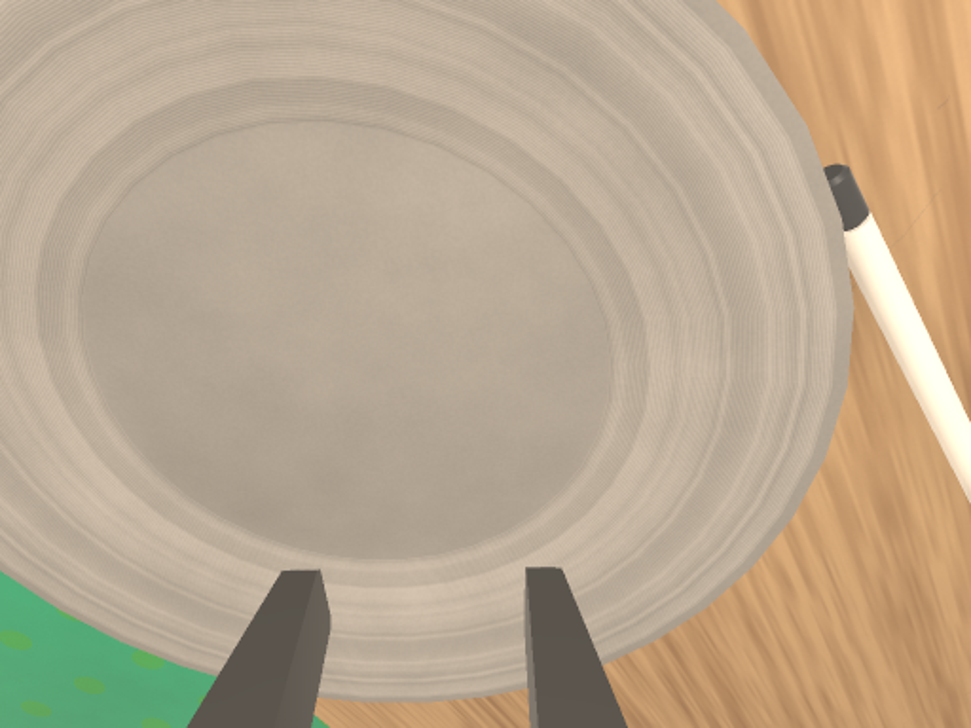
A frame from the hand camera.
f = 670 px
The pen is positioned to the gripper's right.
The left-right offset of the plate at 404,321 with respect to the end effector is 0.9 cm left.
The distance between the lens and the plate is 15.7 cm.
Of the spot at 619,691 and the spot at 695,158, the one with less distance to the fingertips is the spot at 695,158.
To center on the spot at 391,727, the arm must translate left.
